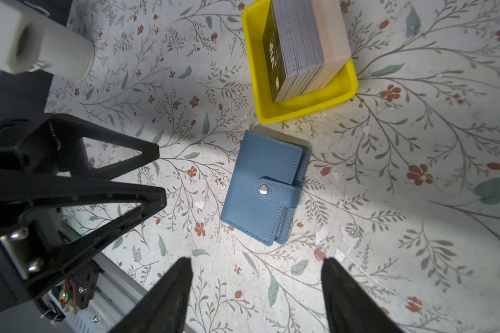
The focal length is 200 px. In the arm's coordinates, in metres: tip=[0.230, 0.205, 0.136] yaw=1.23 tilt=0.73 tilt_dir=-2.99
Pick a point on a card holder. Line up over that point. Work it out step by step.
Card holder: at (272, 162)
Spot straight below the gripper: (305, 227)
Gap right in the image ≈ -0.034 m
Gap up in the image ≈ 0.065 m
Image right, in the arm's axes = (cos(yaw), sin(yaw)) = (cos(1.23), sin(1.23)) = (0.334, 0.942)
Image up, in the arm's axes = (-sin(yaw), cos(yaw)) = (-0.942, 0.334)
Move = gap right · image right + gap up · image up = -0.034 · (0.334, 0.942) + 0.065 · (-0.942, 0.334) = (-0.073, -0.010) m
Target = tip + move = (0.230, 0.205) + (-0.073, -0.010) = (0.157, 0.195) m
Length of the move = √((-0.073)² + (-0.010)²) = 0.074 m
Lined up before moving (within 0.02 m)? 0.074 ≥ 0.02, so no
